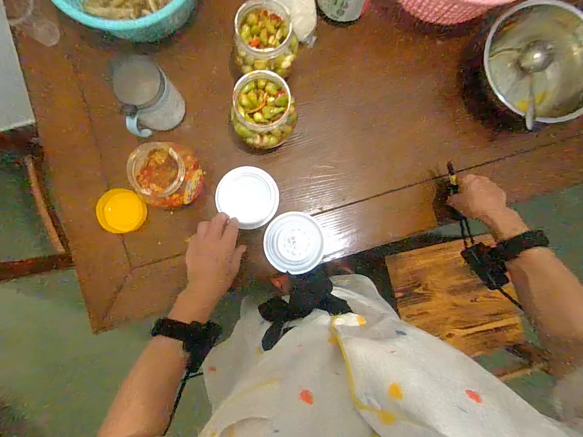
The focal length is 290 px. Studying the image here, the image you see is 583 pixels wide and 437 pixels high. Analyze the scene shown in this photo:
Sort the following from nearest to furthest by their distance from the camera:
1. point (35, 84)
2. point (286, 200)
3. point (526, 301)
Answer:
1. point (526, 301)
2. point (35, 84)
3. point (286, 200)

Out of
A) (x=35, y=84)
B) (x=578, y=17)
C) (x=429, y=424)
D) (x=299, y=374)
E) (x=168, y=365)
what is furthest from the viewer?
(x=35, y=84)

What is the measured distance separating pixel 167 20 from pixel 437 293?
953 mm

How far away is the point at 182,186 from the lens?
433 millimetres

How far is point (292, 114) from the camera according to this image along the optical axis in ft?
1.54

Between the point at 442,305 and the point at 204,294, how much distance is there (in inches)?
30.06

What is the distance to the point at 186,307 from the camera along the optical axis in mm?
398

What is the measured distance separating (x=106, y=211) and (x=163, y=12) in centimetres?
35.5

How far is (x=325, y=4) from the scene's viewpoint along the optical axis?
52.4 cm

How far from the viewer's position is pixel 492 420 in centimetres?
20.3

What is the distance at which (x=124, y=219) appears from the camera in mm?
530

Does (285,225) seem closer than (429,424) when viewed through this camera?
No

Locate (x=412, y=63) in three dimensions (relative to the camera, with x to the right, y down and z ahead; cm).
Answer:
(26.7, -34.2, 62.8)

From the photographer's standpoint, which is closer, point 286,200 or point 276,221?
point 276,221

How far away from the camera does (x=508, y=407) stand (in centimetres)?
21.5

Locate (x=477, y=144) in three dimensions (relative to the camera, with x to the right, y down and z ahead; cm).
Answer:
(35.9, -14.3, 55.2)

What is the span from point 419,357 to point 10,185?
36.12 inches

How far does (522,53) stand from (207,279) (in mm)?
720

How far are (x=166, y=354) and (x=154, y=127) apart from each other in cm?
38.2

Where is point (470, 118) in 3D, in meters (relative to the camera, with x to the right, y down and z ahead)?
(0.350, -0.195, 0.559)

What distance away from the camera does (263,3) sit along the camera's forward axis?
438 millimetres

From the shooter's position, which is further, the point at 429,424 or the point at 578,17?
the point at 578,17

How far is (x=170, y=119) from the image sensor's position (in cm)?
52.7
